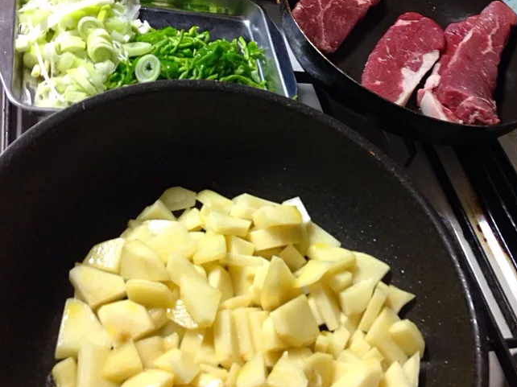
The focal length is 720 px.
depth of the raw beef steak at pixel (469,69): 26.7 inches
